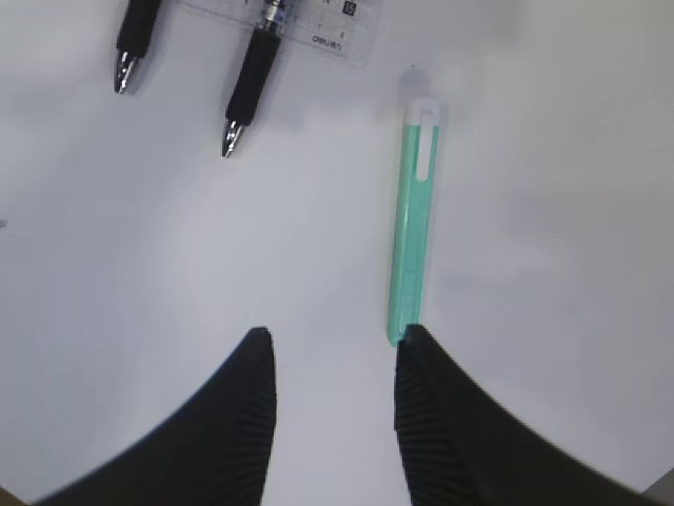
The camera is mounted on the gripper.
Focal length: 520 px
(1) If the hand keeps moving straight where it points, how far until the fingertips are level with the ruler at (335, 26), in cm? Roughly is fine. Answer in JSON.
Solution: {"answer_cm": 14}
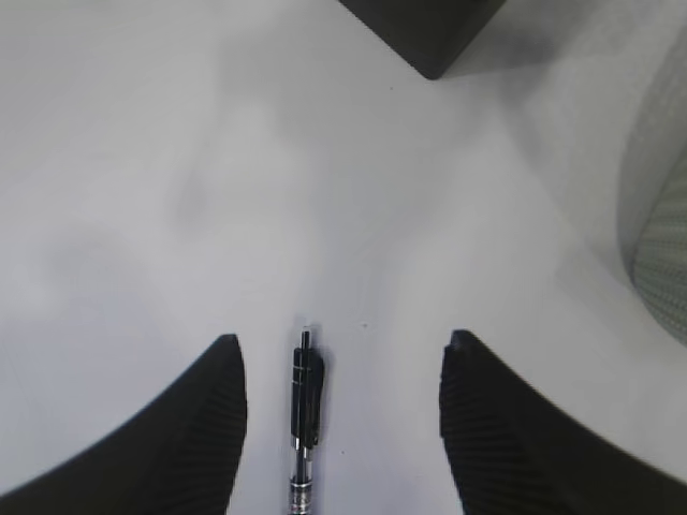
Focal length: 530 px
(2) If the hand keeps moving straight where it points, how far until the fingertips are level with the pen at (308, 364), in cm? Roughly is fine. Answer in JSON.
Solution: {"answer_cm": 12}
